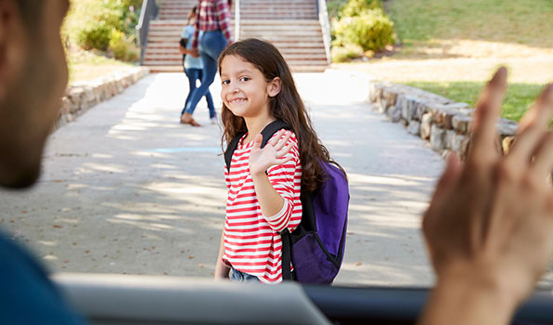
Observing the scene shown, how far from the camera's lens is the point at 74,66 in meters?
20.7

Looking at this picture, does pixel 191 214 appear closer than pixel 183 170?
Yes

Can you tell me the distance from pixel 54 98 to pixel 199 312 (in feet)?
2.33

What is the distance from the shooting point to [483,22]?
23874 mm

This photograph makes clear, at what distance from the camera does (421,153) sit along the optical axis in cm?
934

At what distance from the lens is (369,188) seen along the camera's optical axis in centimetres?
746

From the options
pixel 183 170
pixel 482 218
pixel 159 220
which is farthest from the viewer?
pixel 183 170

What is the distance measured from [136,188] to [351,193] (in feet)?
6.40

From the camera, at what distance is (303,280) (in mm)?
2768

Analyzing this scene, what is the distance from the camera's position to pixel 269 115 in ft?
10.5

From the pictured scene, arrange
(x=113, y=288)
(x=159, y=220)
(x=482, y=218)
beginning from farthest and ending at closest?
(x=159, y=220), (x=113, y=288), (x=482, y=218)

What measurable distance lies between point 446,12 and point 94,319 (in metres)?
24.8

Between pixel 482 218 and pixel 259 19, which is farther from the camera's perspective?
pixel 259 19

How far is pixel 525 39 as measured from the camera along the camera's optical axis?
21.6 metres

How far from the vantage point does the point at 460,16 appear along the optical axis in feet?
81.3

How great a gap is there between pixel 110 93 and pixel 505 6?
14173 mm

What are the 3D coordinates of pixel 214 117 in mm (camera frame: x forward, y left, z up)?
(12036, 917, 668)

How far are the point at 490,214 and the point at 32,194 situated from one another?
667 cm

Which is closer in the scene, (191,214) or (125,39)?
(191,214)

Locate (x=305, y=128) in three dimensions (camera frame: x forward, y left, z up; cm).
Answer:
(313, -11, 13)

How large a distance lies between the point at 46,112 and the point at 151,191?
21.0 ft

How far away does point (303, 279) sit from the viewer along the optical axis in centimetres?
276

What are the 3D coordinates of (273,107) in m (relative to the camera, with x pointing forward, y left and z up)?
(3.22, 0.01, 0.22)
